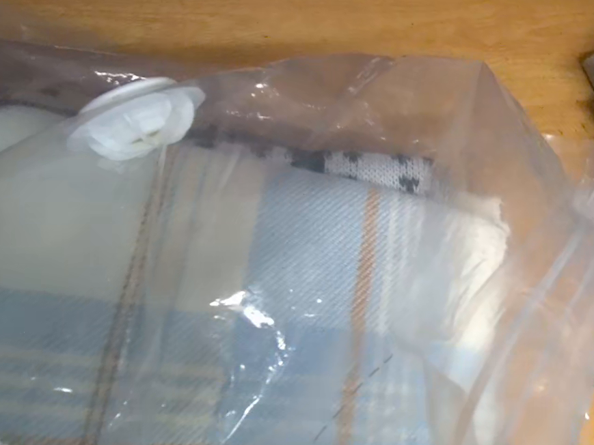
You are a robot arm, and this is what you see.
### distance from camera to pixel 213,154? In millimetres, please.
About 247mm

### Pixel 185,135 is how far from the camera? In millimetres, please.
About 255mm

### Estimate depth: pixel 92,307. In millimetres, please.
About 229mm

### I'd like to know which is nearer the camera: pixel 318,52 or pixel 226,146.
Pixel 226,146

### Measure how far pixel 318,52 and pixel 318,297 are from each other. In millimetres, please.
About 256mm

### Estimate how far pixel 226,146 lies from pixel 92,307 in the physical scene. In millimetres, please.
About 88mm

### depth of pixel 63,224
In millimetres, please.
About 244mm

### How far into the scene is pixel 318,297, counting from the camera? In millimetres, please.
About 216mm

